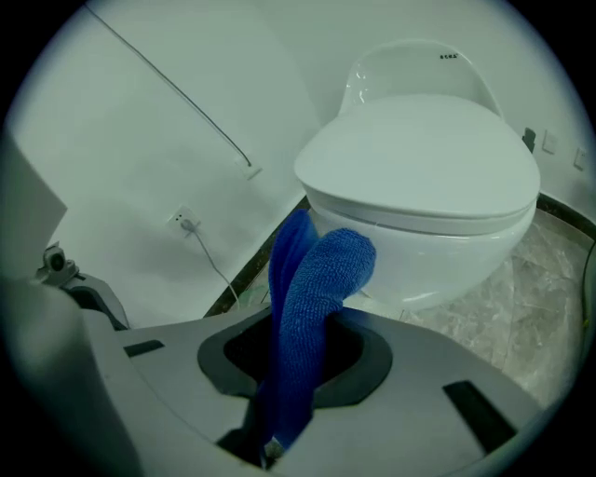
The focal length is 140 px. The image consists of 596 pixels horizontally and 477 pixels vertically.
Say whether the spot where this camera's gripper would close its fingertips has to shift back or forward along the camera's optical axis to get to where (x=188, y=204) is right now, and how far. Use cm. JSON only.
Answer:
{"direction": "forward", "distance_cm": 31.2}

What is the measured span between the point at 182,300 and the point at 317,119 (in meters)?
1.19

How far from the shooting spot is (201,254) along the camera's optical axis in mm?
480

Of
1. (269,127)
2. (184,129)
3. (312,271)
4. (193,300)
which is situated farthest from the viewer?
(269,127)

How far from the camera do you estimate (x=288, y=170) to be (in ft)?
2.26

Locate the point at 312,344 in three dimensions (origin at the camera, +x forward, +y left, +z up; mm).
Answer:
(67, -8, -61)

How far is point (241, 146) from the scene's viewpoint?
1.644 feet

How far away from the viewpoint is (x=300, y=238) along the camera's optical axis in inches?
4.30

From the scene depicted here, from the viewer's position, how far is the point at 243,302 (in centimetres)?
58.9

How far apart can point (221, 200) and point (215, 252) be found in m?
0.21

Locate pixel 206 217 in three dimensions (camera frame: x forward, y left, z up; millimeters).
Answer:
(471, 347, 71)

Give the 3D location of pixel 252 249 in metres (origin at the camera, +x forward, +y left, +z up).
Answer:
(0.633, 0.213, -0.060)

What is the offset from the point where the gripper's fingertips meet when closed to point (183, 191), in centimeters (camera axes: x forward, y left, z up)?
(29.2, 39.3, 21.0)

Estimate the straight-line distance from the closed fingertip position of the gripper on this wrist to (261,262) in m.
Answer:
0.59

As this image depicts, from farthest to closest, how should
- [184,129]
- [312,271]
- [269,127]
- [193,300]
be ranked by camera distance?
[269,127] → [193,300] → [184,129] → [312,271]

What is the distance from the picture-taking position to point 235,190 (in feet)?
1.74

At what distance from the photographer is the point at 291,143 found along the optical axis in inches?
26.41

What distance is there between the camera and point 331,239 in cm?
9.5

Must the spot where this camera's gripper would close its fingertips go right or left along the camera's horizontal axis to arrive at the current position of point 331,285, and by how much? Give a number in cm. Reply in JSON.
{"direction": "right", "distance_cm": 2.6}

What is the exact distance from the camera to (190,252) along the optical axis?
17.69 inches

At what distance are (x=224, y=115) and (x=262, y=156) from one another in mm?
232

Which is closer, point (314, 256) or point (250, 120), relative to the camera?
point (314, 256)

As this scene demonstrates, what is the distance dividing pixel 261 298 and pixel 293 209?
0.47 m

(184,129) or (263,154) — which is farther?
(263,154)

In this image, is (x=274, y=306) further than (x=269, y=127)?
No

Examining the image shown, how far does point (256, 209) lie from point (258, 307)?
571 millimetres

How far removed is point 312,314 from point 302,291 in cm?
1.4
